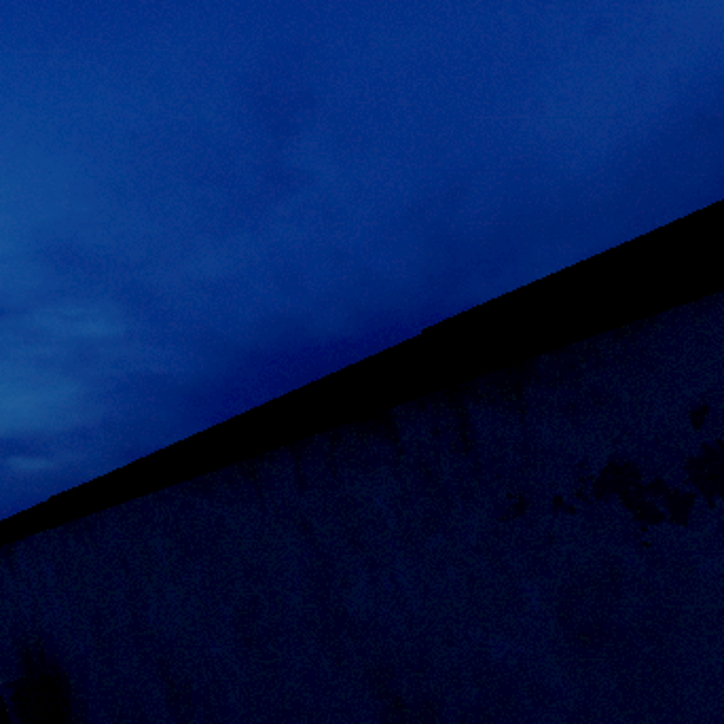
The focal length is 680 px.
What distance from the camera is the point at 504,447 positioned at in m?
2.86

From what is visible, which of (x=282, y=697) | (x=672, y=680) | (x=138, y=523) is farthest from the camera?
(x=138, y=523)

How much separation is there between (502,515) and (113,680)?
4.65 metres

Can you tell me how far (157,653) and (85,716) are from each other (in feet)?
6.24

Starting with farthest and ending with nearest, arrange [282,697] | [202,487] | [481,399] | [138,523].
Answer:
[138,523] → [202,487] → [282,697] → [481,399]

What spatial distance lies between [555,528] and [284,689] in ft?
7.55

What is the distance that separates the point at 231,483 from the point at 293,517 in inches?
25.4

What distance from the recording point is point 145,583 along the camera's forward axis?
536cm

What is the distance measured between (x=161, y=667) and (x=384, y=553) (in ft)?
9.36

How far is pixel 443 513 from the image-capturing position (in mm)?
3118

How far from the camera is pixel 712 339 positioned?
7.40 feet

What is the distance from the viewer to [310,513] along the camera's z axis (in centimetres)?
383

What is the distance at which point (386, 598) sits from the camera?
3.40 metres

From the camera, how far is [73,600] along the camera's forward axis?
6.47m

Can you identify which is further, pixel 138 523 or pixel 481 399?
pixel 138 523

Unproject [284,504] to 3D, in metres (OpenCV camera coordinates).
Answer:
(-0.45, 0.87, 4.00)

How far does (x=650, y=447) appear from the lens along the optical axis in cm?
241

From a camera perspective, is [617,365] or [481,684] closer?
[617,365]

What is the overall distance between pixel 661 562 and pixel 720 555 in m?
0.21

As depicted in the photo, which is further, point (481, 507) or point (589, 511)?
point (481, 507)

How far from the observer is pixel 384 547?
11.2 ft

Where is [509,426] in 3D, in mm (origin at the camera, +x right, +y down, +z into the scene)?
(630, 290, 2847)

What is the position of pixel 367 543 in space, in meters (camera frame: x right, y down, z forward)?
(0.03, 0.97, 3.50)
